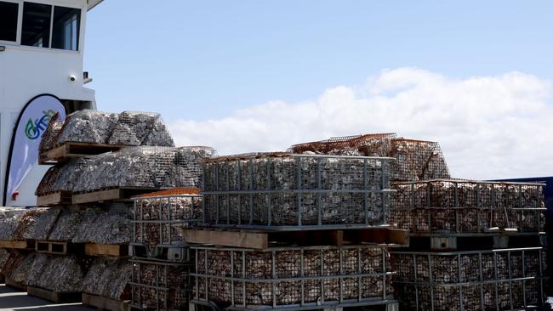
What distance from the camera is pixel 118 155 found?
432 inches

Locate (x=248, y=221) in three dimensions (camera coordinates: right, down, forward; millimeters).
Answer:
(-289, 690, 7613)

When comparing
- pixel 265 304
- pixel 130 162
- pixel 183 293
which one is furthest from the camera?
pixel 130 162

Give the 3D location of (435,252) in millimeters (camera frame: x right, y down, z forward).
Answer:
(1819, 1117, 8336)

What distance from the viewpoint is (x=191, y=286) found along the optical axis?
8.65m

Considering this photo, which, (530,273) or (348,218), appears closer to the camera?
(348,218)

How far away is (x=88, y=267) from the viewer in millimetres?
12281

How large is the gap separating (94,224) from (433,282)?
5.56 meters

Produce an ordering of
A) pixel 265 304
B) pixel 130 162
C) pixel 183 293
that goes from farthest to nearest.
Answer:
1. pixel 130 162
2. pixel 183 293
3. pixel 265 304

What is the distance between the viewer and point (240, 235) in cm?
732

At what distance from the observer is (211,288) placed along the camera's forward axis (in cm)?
791

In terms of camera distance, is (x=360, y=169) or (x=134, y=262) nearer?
(x=360, y=169)

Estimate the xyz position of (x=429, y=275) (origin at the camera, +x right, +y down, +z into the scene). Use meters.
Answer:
(1.76, 1.39, 8.40)

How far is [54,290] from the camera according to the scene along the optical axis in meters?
12.1

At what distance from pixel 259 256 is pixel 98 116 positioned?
5.82m

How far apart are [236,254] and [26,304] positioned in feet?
19.9

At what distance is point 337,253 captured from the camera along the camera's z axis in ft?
24.9

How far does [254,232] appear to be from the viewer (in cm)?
716

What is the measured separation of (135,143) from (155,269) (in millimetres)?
3445

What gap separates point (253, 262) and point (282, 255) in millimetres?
294

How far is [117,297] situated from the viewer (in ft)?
32.8

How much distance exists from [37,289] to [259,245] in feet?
24.4
